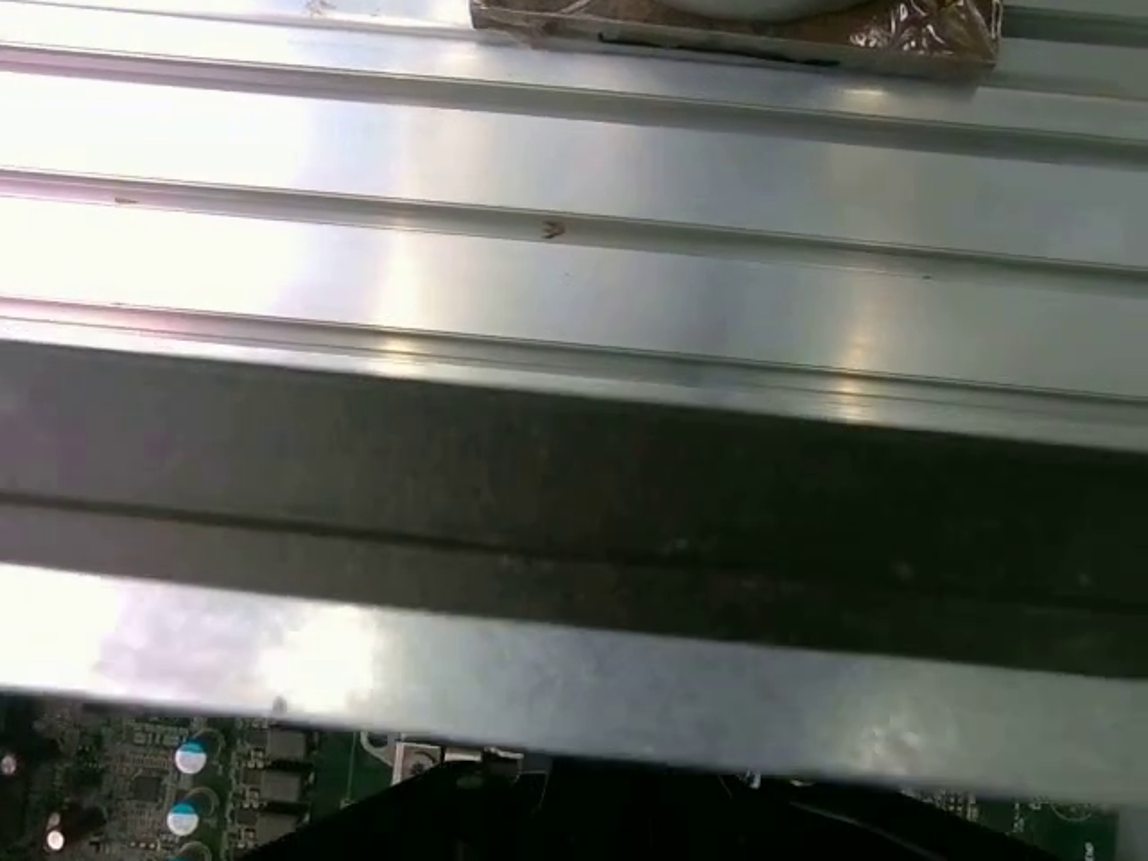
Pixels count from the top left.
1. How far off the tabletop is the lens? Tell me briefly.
The camera is 0.214 metres above the tabletop.
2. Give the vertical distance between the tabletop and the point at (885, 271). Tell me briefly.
The point at (885, 271) is 0.000 metres above the tabletop.
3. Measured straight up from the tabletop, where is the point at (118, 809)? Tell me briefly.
Measured up from the tabletop, the point at (118, 809) is at 0.029 metres.
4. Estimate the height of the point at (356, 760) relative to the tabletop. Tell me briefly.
Measured up from the tabletop, the point at (356, 760) is at 0.029 metres.
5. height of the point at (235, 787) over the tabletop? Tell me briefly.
Measured up from the tabletop, the point at (235, 787) is at 0.028 metres.
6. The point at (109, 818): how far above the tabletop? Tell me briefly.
Measured up from the tabletop, the point at (109, 818) is at 0.029 metres.
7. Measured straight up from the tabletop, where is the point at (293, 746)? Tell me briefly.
The point at (293, 746) is 0.033 metres above the tabletop.
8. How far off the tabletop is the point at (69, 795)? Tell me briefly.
The point at (69, 795) is 0.029 metres above the tabletop.
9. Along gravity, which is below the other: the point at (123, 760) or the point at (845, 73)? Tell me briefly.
The one that's lower is the point at (845, 73).
